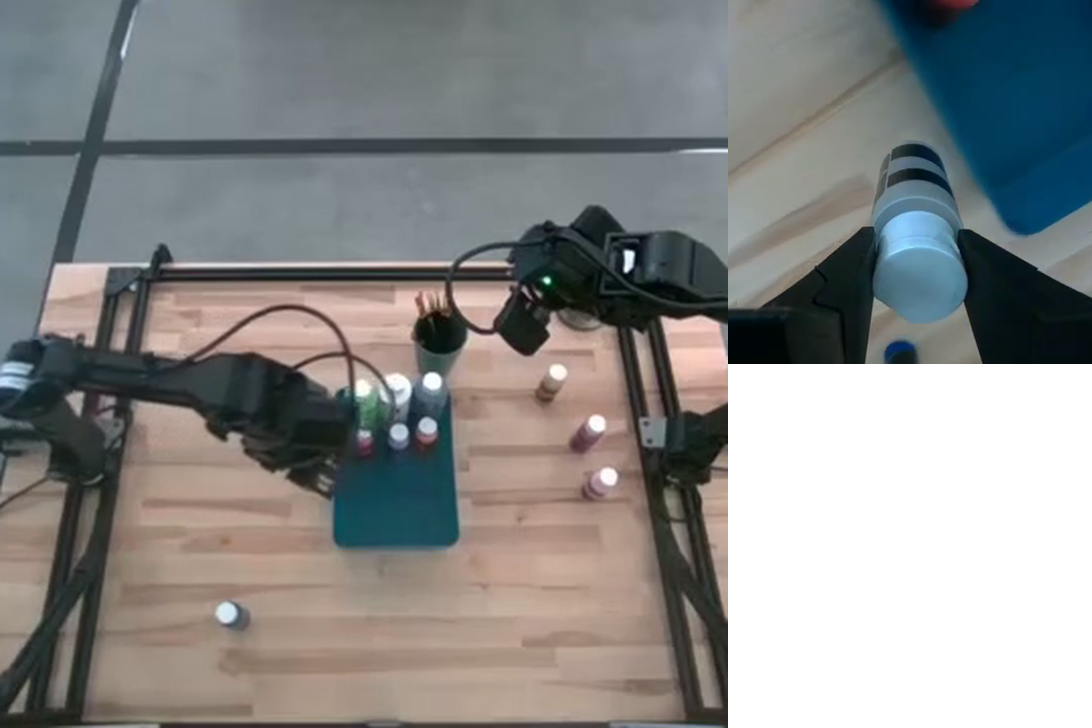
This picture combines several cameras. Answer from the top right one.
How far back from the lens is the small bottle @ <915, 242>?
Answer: approx. 8.7 cm
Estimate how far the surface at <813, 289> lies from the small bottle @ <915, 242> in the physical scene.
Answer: approx. 3.1 cm
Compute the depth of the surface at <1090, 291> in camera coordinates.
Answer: approx. 33.5 cm
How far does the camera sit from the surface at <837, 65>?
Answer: approx. 24.7 cm
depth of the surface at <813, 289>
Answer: approx. 6.4 cm
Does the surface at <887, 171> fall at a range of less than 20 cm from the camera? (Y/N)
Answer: Y
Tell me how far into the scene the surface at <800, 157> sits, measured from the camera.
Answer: approx. 26.2 cm
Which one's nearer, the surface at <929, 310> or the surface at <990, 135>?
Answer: the surface at <929, 310>
